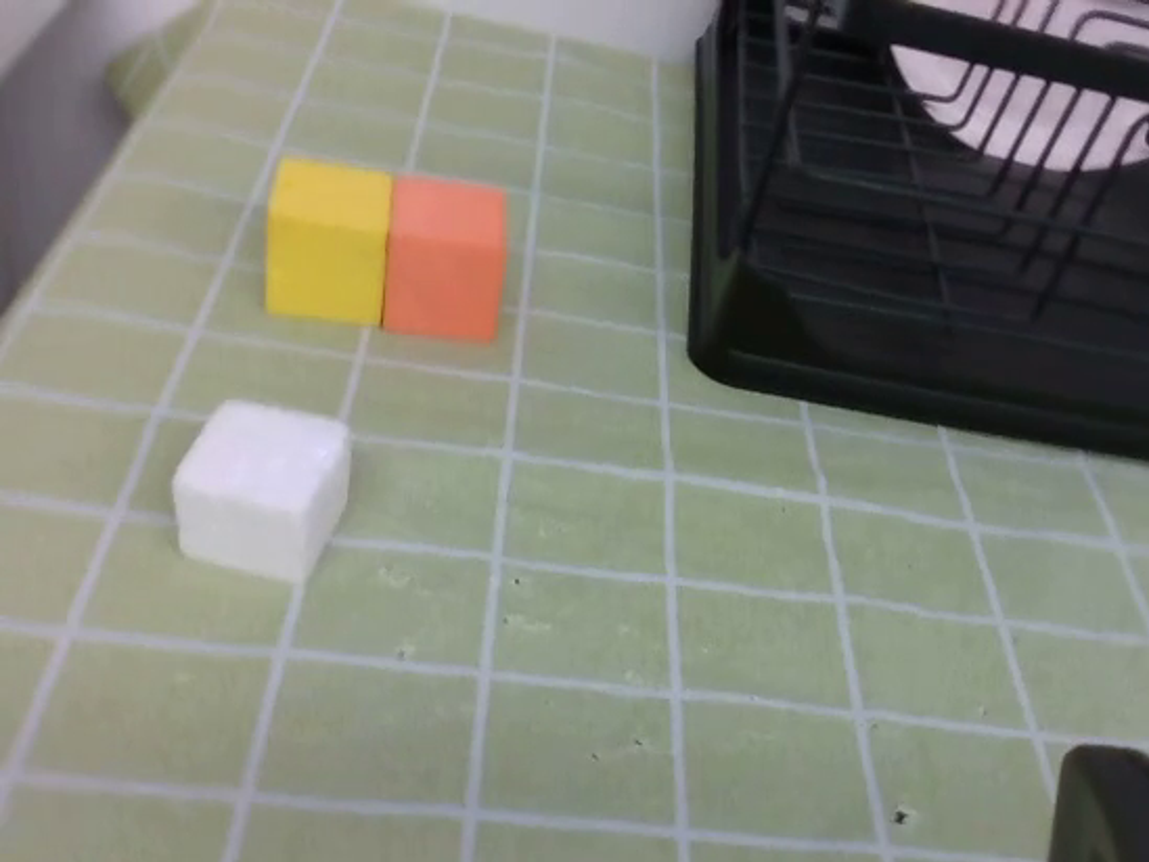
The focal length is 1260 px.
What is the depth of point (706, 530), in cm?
37.5
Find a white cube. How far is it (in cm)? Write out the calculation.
Location: (262, 490)
Edges: (177, 469), (344, 509)
Size in pixels = √((344 − 177)² + (509 − 469)²) = 172 px
True size ≈ 4.4 cm
Distance = focal length × true size ÷ size in pixels = 1260 × 4.4 ÷ 172 = 32.2 cm
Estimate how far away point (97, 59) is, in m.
0.657
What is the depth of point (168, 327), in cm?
39.7
